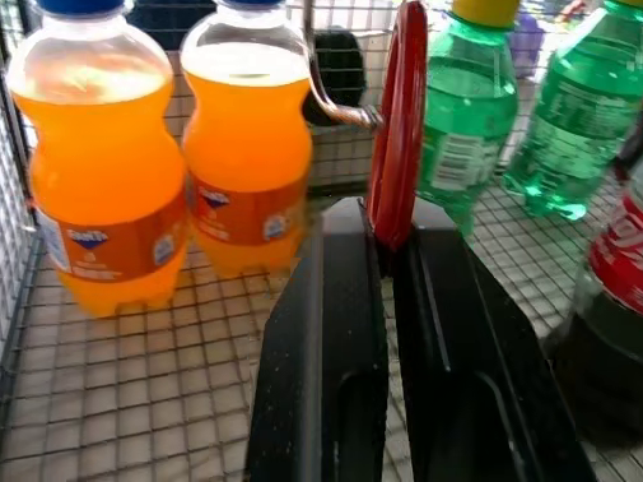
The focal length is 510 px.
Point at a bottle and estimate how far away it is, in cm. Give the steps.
Position in the image: (601, 70)
Edges: (546, 73), (636, 113)
Size in pixels = sqrt((636 - 546)**2 + (113 - 73)**2) = 98 px
Physical size ~ 6.2 cm
Depth = focal length * physical size / size in pixels = 510 * 6.2 / 98 = 32.3 cm
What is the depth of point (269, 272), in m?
0.302
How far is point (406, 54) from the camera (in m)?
0.072
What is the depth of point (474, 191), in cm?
27.9
